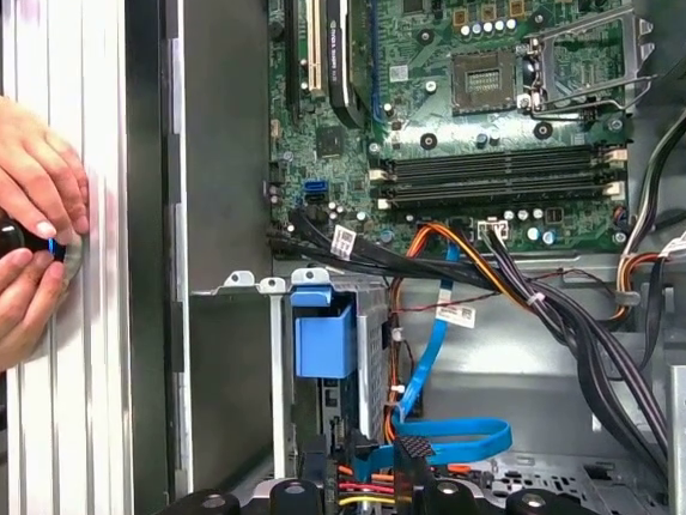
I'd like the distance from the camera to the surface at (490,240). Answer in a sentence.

In camera coordinates, the surface at (490,240) has a depth of 29.3 cm.

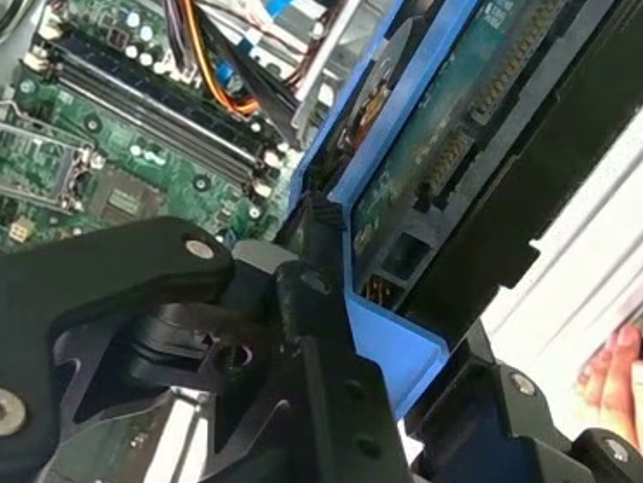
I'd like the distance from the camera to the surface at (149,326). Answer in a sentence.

In camera coordinates, the surface at (149,326) has a depth of 10.2 cm.

